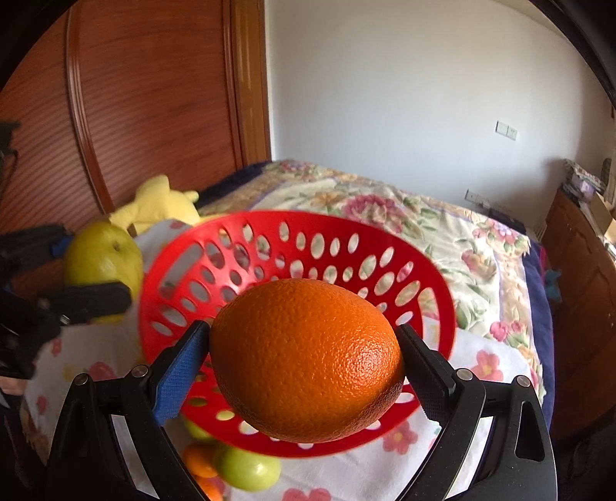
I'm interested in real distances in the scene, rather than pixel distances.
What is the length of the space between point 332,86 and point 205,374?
6.462 ft

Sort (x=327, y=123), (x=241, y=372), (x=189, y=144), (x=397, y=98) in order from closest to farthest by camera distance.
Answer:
1. (x=241, y=372)
2. (x=189, y=144)
3. (x=397, y=98)
4. (x=327, y=123)

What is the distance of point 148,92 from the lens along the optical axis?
56.1 centimetres

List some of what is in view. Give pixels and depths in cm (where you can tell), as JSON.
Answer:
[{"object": "wooden wardrobe", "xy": [135, 96], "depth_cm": 52.5}, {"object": "green apple", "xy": [246, 470]}, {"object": "basket", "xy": [270, 231], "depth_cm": 26.5}, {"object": "green fruit", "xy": [102, 254], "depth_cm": 8.7}]

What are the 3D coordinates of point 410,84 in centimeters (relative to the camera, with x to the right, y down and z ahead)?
(75.8, -118.8, 121.5)

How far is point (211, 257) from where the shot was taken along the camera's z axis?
24.2 cm

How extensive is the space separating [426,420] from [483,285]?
2.170 ft

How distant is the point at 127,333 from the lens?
9.23 inches

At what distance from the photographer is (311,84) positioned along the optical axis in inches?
61.62

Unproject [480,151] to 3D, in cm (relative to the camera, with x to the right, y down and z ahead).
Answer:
(127.8, -74.1, 121.5)

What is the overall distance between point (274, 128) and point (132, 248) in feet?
7.395

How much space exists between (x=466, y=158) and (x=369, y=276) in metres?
1.717

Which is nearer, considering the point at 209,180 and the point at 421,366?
the point at 421,366

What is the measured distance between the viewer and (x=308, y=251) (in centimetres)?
27.2

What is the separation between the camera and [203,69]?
702 mm

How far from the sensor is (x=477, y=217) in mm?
862

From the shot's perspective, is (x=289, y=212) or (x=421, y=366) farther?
(x=289, y=212)

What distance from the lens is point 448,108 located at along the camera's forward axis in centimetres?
117.4
